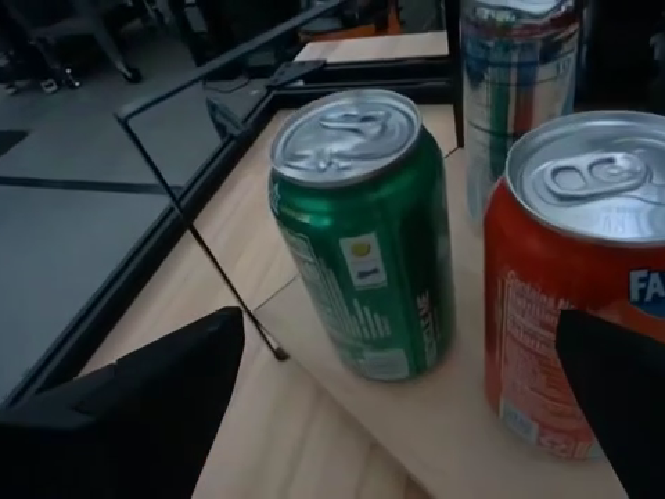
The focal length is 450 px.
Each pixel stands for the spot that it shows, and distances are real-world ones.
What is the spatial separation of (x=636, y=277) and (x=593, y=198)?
0.072ft

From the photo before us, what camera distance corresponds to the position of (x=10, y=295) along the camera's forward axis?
179.5 centimetres

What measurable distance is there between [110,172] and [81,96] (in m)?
1.256

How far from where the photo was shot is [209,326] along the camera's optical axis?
9.3 cm

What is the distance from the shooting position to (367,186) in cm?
13.9

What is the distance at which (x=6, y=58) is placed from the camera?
11.361 feet

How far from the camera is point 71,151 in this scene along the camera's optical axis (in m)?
2.584

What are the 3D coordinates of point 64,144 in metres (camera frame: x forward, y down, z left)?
(2.681, -0.601, 1.535)

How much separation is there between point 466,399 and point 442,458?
0.029 metres

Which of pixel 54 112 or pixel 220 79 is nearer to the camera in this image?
pixel 220 79

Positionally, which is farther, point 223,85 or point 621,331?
point 223,85

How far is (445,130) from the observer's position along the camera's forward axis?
435 mm

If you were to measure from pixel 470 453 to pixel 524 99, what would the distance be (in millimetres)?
157

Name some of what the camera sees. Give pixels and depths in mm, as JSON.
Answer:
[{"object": "Fanta can", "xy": [613, 277], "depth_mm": 100}, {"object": "green can", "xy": [362, 237], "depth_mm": 145}]

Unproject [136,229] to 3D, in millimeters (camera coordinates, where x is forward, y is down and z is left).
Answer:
(1899, -82, 801)

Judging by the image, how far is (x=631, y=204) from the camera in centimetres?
10.3

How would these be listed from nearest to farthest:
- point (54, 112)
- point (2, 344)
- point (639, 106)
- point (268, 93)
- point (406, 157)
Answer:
point (406, 157) < point (639, 106) < point (268, 93) < point (2, 344) < point (54, 112)

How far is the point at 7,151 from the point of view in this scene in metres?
2.792
